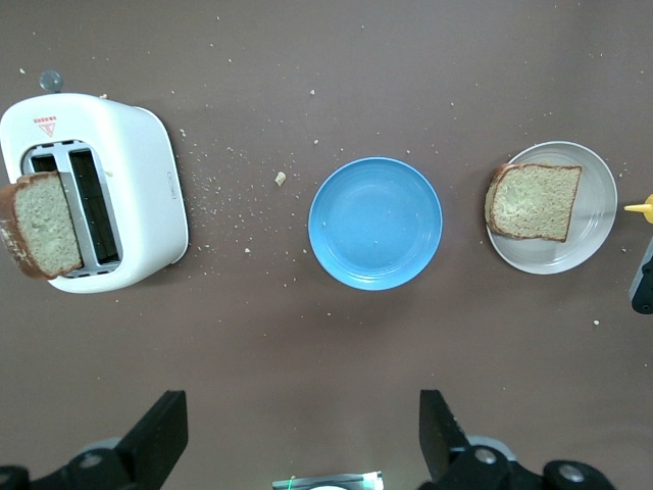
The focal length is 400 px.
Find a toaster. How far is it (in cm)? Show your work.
Position in the image: (107, 147)
Edge pixels: (70, 93), (124, 286)
Size in the image = √((124 − 70)² + (286 − 93)²) = 200 px
True size ≈ 21.4 cm
Depth = focal length × true size ÷ size in the image = 400 × 21.4 ÷ 200 = 42.8 cm
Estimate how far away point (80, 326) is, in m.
0.634
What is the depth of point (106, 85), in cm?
56.0
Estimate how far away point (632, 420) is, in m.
0.679
